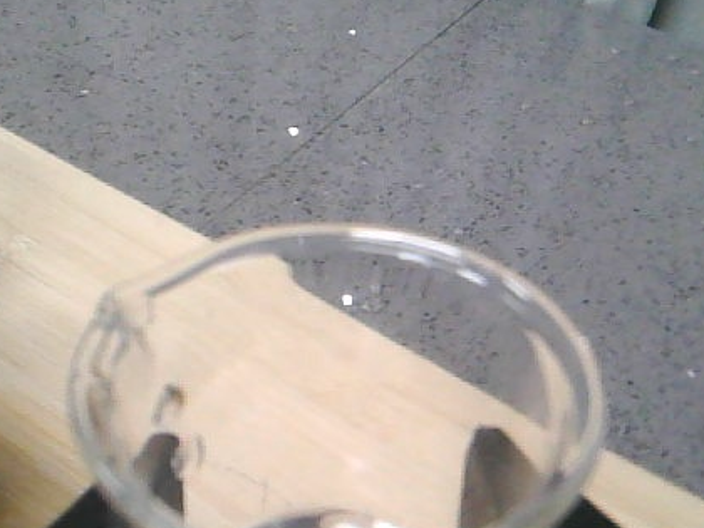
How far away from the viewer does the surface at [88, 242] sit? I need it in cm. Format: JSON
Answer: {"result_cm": 27}
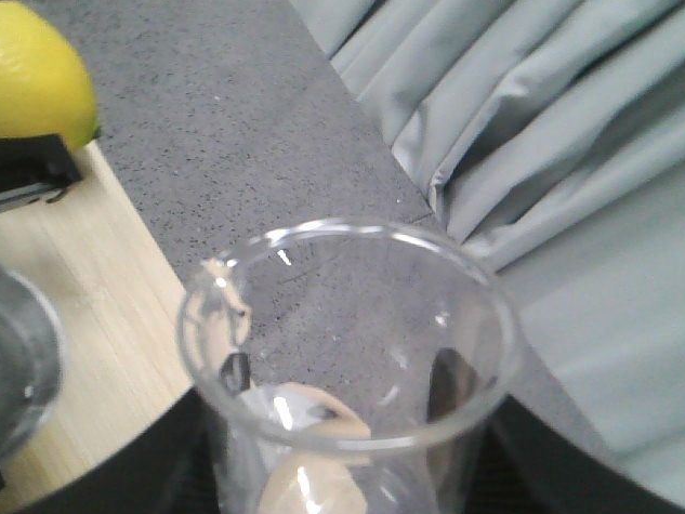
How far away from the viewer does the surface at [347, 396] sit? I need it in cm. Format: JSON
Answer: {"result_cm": 11}
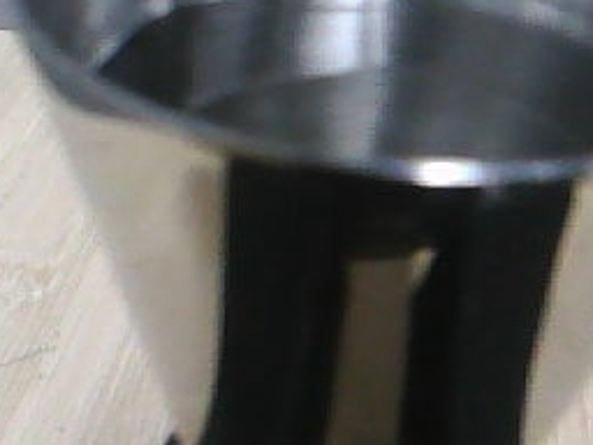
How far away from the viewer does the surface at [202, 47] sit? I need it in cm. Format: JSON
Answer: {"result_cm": 9}
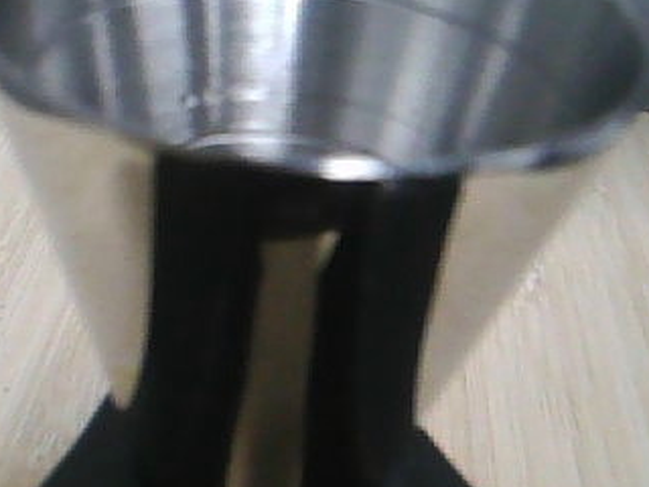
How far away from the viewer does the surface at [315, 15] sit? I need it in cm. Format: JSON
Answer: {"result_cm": 9}
